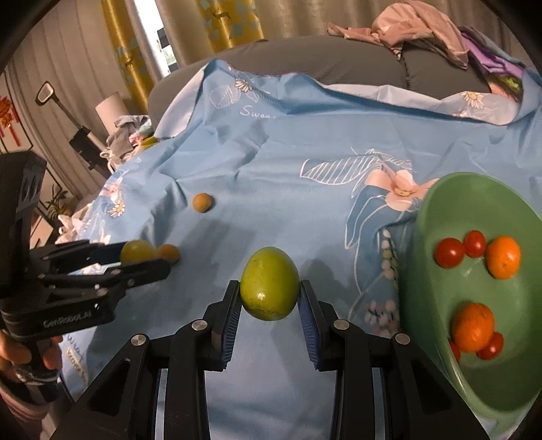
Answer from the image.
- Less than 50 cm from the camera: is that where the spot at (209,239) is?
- yes
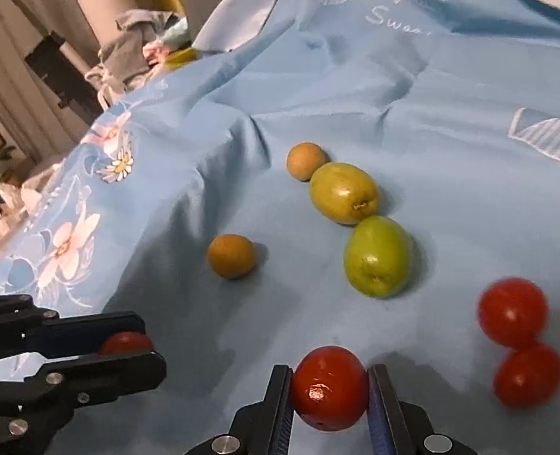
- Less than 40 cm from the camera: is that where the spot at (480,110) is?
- yes
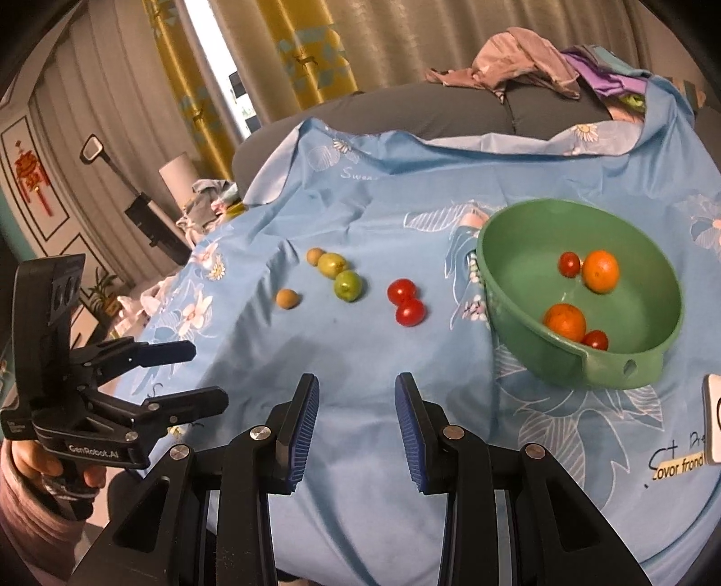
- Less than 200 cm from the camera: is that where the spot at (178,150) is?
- yes
